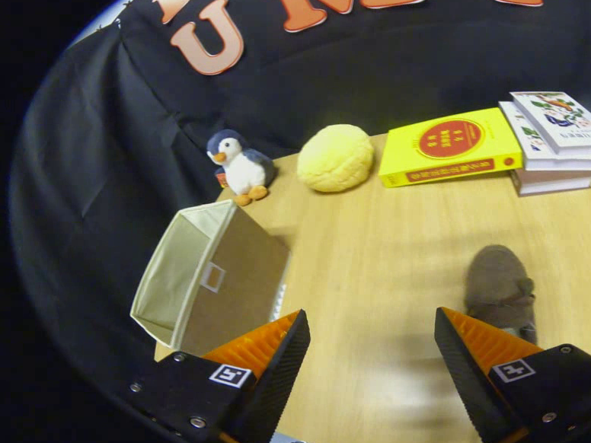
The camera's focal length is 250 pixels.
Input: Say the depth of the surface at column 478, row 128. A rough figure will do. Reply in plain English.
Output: In this image, the depth of the surface at column 478, row 128 is roughly 349 millimetres.
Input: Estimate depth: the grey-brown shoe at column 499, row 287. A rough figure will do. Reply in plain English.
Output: The grey-brown shoe at column 499, row 287 is at a depth of 186 millimetres.
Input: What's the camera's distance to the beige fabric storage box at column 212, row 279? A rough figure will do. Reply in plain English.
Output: Along the camera's viewing axis, the beige fabric storage box at column 212, row 279 is 330 millimetres out.
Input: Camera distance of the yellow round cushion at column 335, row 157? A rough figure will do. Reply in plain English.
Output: The yellow round cushion at column 335, row 157 has a depth from the camera of 455 millimetres.
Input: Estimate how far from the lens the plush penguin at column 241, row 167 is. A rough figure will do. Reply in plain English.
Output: The distance between the lens and the plush penguin at column 241, row 167 is 640 millimetres.
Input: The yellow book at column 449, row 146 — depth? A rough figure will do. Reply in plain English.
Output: The range from the camera to the yellow book at column 449, row 146 is 369 millimetres.
